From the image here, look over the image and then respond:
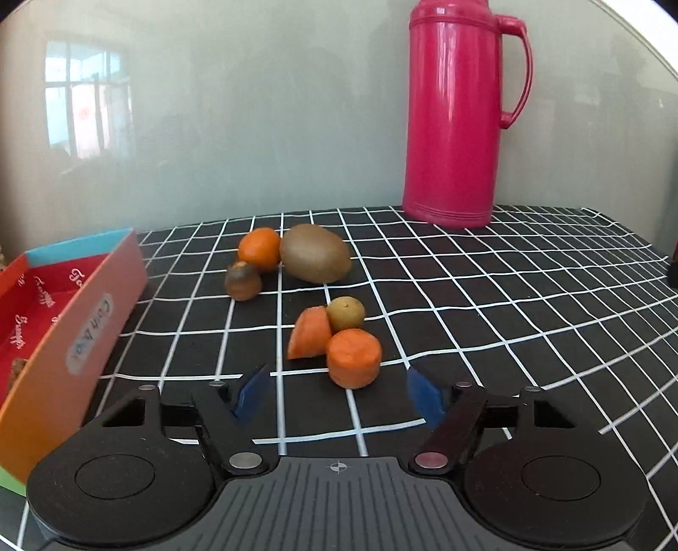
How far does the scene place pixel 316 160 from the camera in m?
0.437

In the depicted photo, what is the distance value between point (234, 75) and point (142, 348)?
37.8 cm

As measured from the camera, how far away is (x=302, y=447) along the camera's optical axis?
0.468ft

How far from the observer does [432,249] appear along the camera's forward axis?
13.07 inches

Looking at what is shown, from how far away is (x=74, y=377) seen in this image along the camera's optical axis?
137 mm

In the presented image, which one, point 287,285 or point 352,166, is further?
point 352,166

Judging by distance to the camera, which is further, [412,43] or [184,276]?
[412,43]

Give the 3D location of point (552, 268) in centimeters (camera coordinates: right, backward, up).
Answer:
(24.1, -29.7, 2.7)

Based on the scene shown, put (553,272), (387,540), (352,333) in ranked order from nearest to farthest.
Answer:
(387,540), (352,333), (553,272)

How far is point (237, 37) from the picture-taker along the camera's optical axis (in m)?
0.319

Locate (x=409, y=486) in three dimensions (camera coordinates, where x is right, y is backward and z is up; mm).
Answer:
(14, -53, -38)

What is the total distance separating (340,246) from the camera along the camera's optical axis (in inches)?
10.12

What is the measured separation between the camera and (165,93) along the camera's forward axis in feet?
1.118

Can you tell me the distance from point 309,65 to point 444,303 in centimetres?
37.1

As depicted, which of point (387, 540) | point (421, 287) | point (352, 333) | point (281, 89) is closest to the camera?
point (387, 540)

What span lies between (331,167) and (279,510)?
1.503 ft

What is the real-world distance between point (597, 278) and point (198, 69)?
0.588 meters

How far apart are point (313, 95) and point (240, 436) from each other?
44.7cm

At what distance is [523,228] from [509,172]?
155 mm

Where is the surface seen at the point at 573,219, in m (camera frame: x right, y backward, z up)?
(0.435, -0.453, 0.135)

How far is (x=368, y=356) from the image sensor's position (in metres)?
0.169

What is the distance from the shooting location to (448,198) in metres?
0.378

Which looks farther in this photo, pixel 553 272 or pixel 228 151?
pixel 228 151
